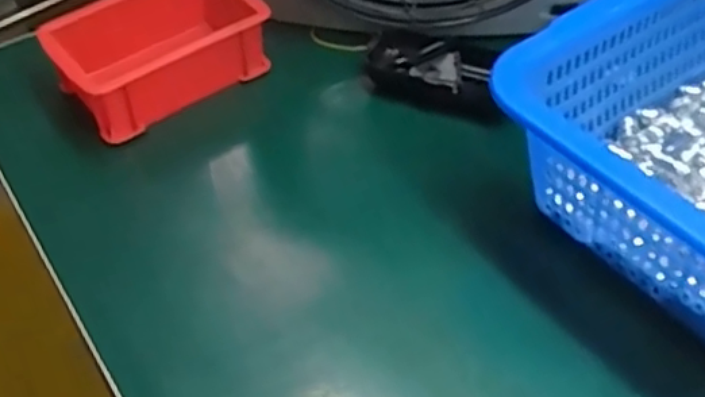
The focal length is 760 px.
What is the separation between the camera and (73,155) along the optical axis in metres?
0.547

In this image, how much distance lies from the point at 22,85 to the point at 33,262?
1.102 metres

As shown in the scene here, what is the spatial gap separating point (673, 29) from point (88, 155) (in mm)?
402

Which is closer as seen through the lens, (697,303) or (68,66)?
(697,303)

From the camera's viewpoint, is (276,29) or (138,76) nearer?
(138,76)

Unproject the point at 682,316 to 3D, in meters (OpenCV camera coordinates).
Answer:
(0.175, 0.063, 0.421)

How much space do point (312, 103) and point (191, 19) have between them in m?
0.114

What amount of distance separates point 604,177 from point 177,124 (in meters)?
0.321

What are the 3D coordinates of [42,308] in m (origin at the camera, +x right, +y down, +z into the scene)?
(-0.675, 0.239, 1.613)

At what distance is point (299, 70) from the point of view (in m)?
0.602

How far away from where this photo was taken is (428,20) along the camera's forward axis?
61.6 cm

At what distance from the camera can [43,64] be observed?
59.9cm

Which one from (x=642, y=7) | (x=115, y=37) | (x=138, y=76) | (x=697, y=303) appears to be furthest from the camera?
(x=115, y=37)

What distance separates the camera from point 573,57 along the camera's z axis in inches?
17.80

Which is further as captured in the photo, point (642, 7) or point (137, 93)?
point (137, 93)

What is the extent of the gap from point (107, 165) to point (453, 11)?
0.291 metres

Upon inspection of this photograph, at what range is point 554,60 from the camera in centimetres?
44.4

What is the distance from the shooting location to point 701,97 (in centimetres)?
51.8

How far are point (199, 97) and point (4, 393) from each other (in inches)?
51.97

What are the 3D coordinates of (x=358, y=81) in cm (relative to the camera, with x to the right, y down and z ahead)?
(0.4, -8.9, 59.2)

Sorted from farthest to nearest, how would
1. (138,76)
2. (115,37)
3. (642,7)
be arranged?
(115,37), (138,76), (642,7)

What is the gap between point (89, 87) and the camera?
0.507 meters

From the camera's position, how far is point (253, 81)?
586 mm
